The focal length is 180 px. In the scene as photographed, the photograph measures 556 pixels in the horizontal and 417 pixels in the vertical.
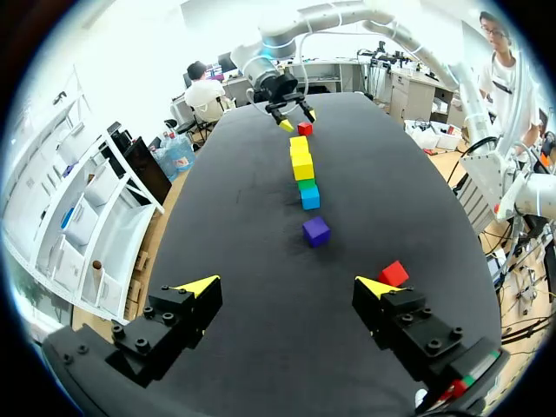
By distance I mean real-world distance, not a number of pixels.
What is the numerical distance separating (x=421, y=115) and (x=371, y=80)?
39.95 inches

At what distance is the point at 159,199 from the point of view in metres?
1.58

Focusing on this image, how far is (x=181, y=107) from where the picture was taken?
2.17 meters

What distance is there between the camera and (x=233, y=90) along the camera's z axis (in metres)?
2.33

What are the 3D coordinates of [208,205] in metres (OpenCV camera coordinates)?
(-0.174, -0.016, 0.380)

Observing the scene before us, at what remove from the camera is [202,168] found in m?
0.48

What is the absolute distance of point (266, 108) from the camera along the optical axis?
454mm

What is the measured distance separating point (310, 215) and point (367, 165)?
19.0cm

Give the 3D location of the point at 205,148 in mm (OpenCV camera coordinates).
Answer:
(-278, -218, 558)

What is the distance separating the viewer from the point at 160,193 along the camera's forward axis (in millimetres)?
1598

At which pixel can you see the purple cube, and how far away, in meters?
(316, 231), 0.266 meters

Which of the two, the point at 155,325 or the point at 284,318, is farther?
the point at 284,318

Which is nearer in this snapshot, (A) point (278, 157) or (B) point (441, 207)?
(B) point (441, 207)

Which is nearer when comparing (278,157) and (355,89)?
(278,157)

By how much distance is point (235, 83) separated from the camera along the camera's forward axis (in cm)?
224.5

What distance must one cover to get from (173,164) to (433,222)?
231.5 centimetres

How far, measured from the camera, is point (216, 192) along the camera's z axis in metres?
0.40

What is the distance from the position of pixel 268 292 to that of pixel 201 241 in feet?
0.55
